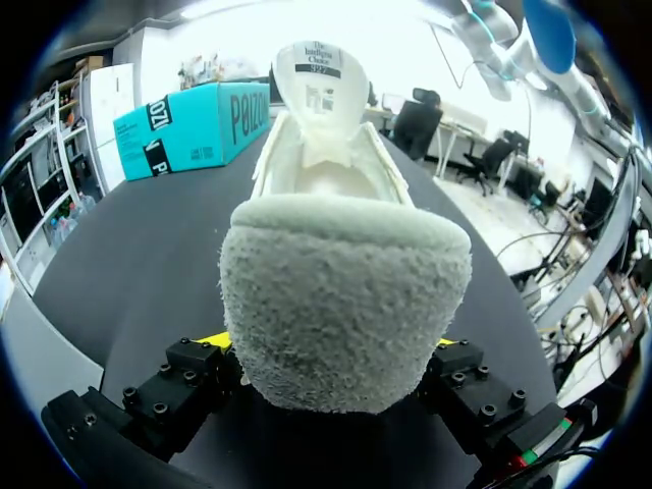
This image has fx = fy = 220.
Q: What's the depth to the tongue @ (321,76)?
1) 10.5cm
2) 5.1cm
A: 1)
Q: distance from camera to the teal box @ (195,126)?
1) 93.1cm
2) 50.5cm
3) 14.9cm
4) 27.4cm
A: 4)
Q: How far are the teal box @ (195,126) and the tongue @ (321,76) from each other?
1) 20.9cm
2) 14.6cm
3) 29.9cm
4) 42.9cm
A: 3)
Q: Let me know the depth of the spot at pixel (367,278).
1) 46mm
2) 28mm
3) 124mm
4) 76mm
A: 1)
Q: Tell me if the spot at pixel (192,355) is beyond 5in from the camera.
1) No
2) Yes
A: 1)
